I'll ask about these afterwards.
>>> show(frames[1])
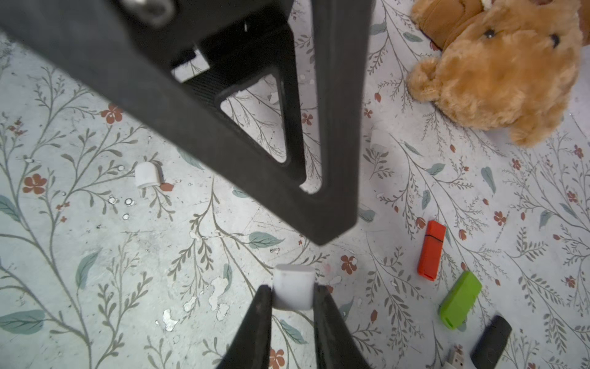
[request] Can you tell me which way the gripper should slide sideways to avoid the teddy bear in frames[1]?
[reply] Left
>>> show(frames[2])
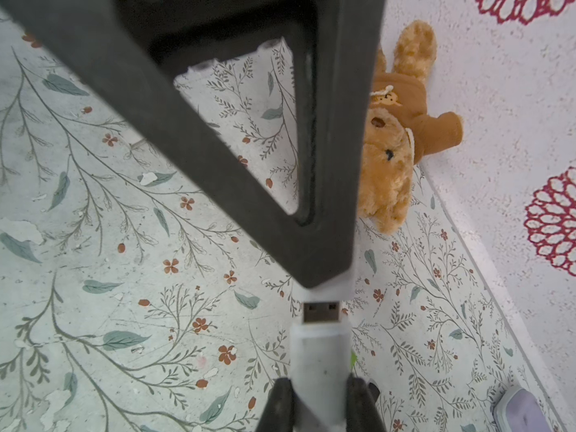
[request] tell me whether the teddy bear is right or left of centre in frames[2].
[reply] Right
